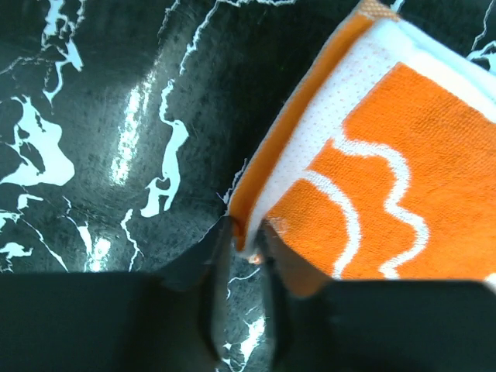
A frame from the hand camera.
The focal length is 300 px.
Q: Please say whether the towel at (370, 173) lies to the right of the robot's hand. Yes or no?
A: yes
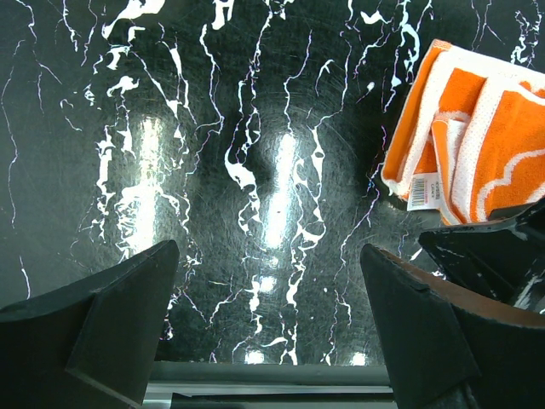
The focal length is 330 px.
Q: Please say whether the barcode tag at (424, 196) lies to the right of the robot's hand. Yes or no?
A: yes
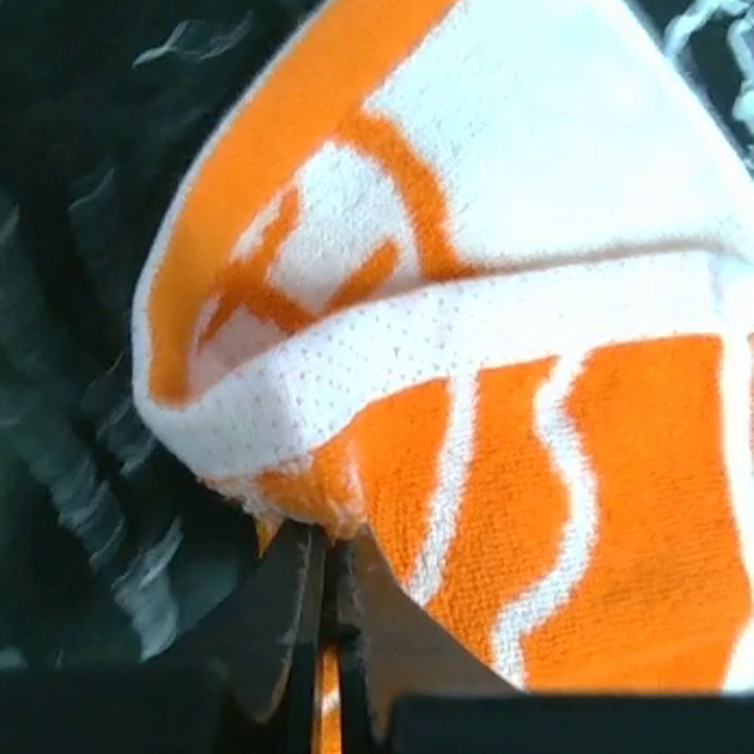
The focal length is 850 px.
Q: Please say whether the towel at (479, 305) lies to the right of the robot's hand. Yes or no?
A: yes
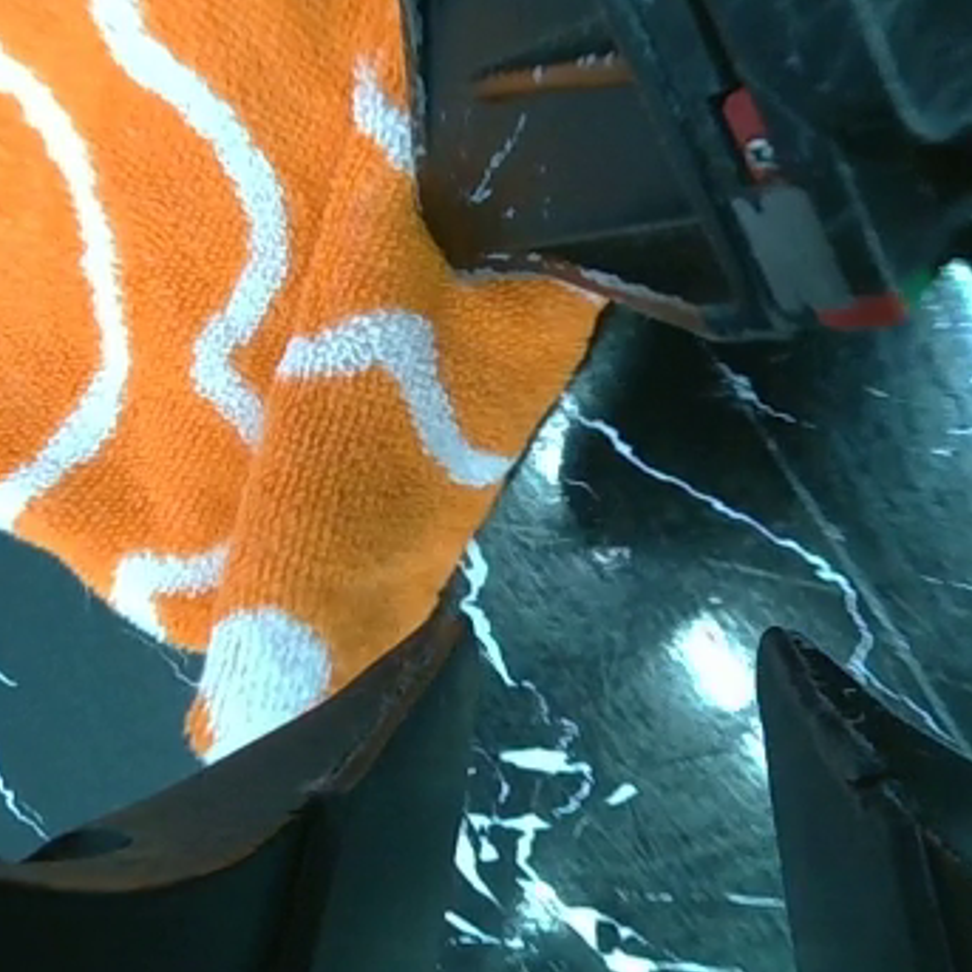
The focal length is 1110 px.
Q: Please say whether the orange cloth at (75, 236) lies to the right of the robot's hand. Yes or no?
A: no
